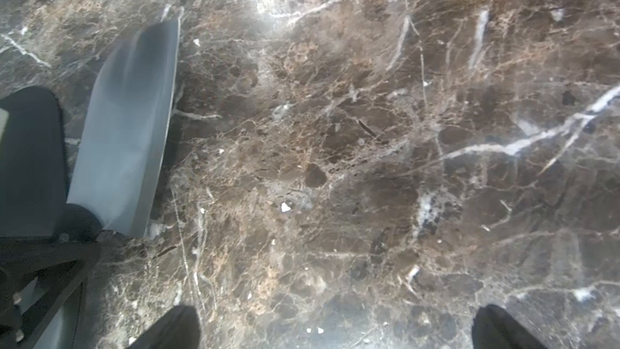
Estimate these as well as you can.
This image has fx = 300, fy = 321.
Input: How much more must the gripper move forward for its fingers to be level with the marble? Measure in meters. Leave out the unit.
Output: 0.126
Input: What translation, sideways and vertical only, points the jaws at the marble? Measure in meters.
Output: 0.091 right / 0.011 up
